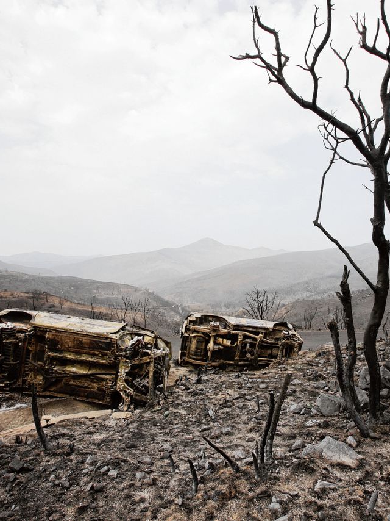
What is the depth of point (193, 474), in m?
2.990
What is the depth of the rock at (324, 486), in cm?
290.0
